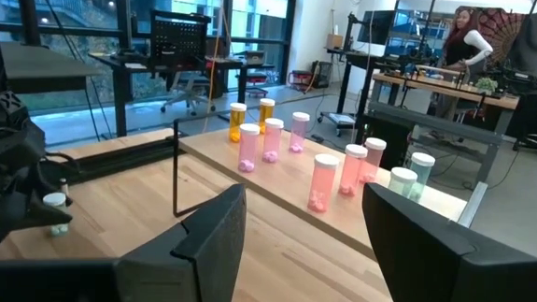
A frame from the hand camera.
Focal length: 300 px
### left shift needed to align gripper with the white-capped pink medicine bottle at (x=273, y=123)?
Yes.

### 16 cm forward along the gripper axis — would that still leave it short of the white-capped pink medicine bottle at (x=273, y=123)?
Yes.

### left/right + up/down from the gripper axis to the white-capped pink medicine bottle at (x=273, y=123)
2.2 cm left / 7.1 cm down.

